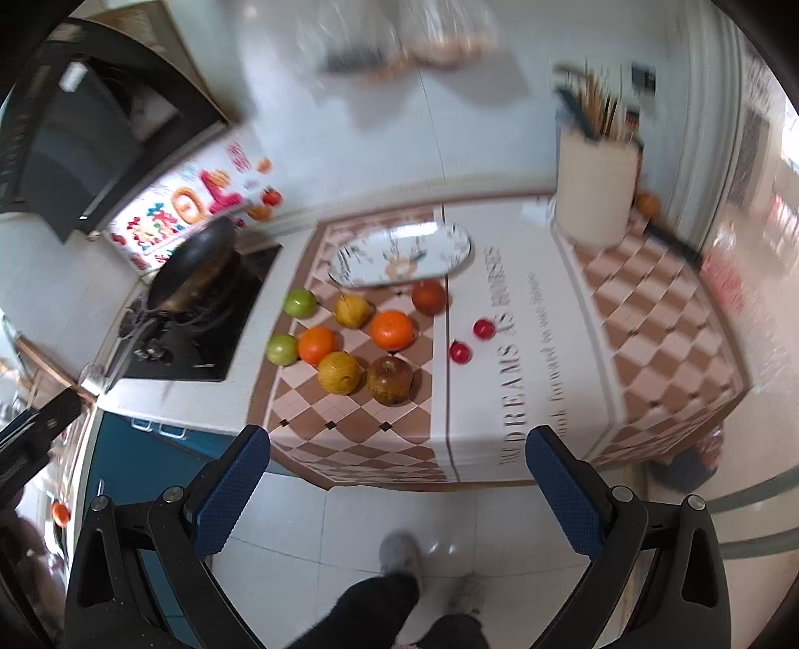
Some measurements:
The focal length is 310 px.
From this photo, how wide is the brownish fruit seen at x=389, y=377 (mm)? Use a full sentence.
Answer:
For the brownish fruit seen at x=389, y=377, the width is 60 millimetres.
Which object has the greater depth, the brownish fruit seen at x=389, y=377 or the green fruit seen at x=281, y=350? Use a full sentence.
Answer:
Between the brownish fruit seen at x=389, y=377 and the green fruit seen at x=281, y=350, the object deeper in the scene is the green fruit.
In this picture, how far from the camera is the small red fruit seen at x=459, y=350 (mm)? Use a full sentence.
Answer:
In this image, the depth of the small red fruit seen at x=459, y=350 is roughly 432 millimetres.
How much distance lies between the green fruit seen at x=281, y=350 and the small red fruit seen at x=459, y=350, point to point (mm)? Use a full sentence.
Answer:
The direct distance between the green fruit seen at x=281, y=350 and the small red fruit seen at x=459, y=350 works out to 292 millimetres.
